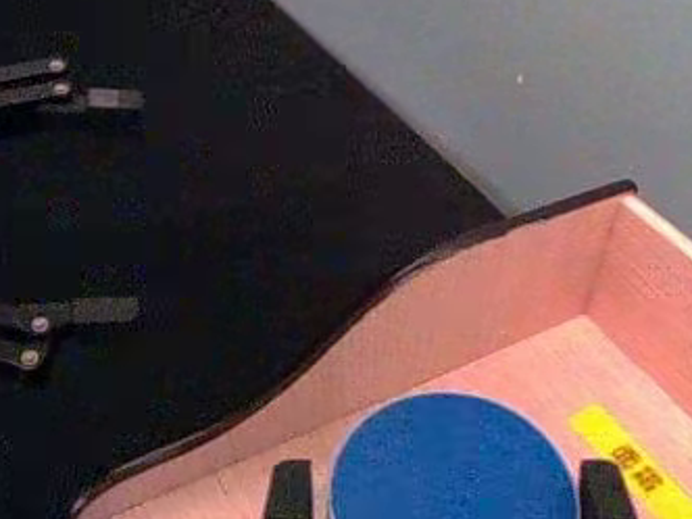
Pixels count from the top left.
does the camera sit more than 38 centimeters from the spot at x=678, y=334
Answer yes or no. No.
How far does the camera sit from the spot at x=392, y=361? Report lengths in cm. Somewhere near 25.1 centimeters.
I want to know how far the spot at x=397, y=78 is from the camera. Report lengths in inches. Approximately 21.5 inches.
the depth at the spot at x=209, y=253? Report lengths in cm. Roughly 43.7 centimeters.
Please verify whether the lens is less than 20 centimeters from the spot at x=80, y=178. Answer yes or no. No.
